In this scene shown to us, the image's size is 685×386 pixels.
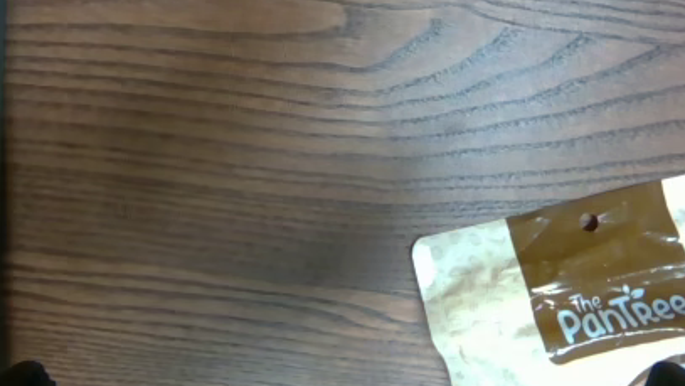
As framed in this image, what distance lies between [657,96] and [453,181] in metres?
0.10

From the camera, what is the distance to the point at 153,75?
23.5 centimetres

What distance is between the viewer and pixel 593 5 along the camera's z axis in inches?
9.06

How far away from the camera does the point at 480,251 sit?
24.7cm

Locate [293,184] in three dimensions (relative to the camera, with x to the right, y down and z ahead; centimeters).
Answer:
(-2.2, -0.4, 24.3)

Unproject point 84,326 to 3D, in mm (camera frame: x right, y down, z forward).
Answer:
(-120, 62, 253)

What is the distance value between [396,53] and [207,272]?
0.421 ft

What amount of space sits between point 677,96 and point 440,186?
10.9 cm

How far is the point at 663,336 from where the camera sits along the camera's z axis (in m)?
0.25

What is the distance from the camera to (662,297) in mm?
251

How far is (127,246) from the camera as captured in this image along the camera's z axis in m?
0.25

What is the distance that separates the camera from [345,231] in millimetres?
246

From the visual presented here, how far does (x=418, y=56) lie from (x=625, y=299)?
146 millimetres

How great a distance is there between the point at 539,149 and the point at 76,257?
0.700 feet

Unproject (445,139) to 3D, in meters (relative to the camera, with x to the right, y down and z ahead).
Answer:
(0.045, -0.023, 0.240)

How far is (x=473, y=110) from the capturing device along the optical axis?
0.24 m

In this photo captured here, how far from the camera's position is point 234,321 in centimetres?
25.2

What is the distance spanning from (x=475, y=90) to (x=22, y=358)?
243mm
